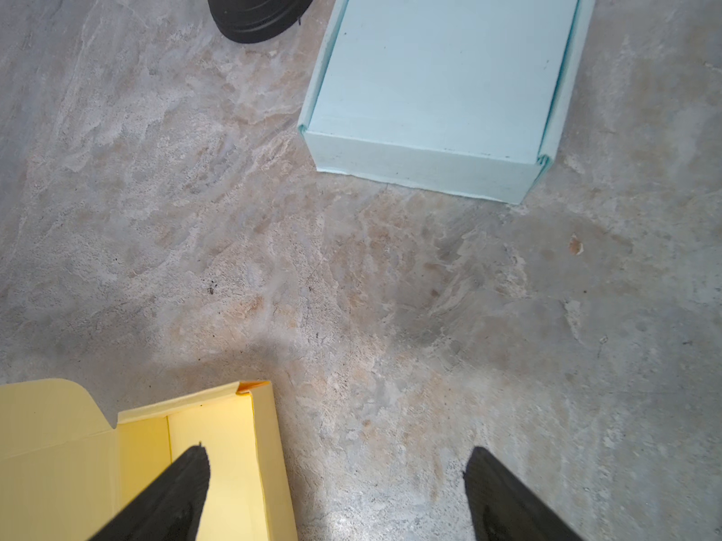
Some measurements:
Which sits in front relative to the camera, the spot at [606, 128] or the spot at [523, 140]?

It looks like the spot at [523, 140] is nearer.

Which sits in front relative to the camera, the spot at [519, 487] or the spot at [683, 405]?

It looks like the spot at [519, 487] is nearer.

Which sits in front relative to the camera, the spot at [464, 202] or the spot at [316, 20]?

It looks like the spot at [464, 202] is nearer.

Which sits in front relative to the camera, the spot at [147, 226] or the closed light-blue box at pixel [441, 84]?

It looks like the closed light-blue box at pixel [441, 84] is nearer.

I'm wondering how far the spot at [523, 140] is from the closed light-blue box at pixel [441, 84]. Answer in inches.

Estimated: 2.3 inches.

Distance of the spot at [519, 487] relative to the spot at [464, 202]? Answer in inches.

7.0 inches or so.

